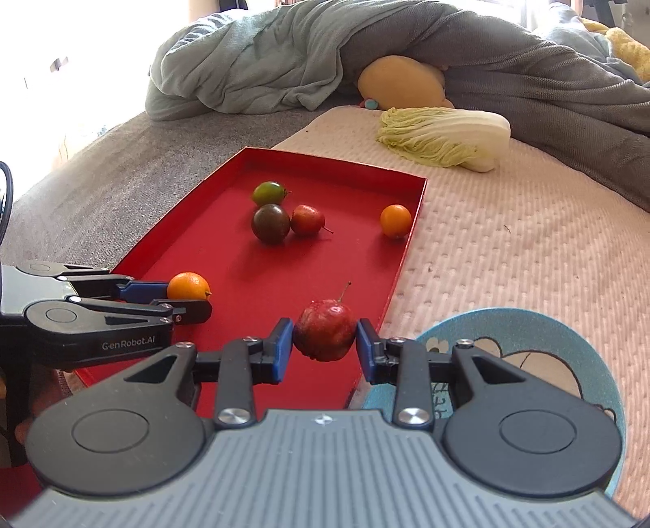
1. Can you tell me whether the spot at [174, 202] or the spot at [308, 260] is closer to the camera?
spot at [308, 260]
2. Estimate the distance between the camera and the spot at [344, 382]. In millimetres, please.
200
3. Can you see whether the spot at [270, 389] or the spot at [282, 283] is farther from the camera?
spot at [282, 283]
